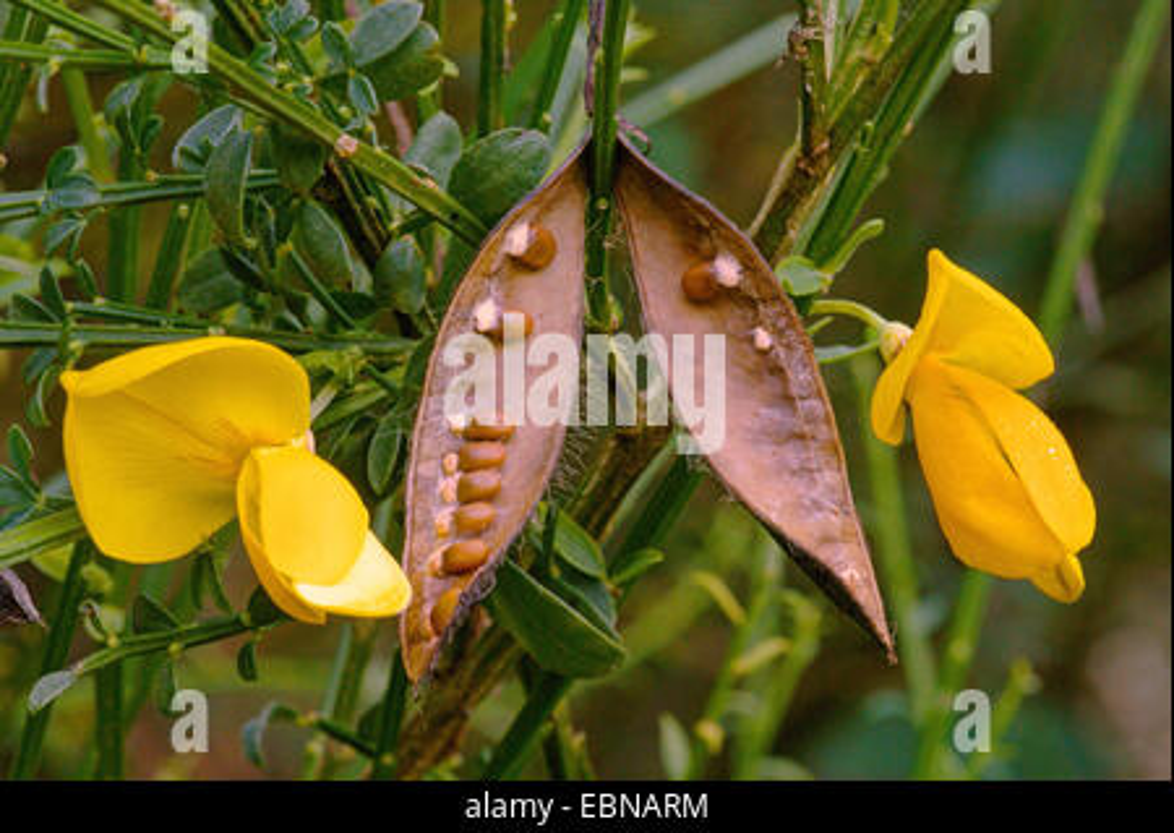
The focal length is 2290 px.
I'd like the real length of the yellow flower at (223, 471), please.
1. 4.1 cm 2. 2.6 cm
=> 2.
Edge to edge, how wide is the yellow flower at (223, 471)? [centimetres]
=> 1.6 cm
how far between the seed pod pair at (674, 304) and the green leaf at (551, 628)
1. 5.4 cm 2. 1.2 cm 3. 2.6 cm 4. 11.5 cm
=> 3.
How wide do my fingers need to spread to hold the open seed pod at (489, 447)? [centimetres]
=> 0.9 cm
Tell me how long the open seed pod at (489, 447) is, end to end.
1. 11.7 cm 2. 2.0 cm 3. 3.6 cm 4. 6.5 cm
=> 3.
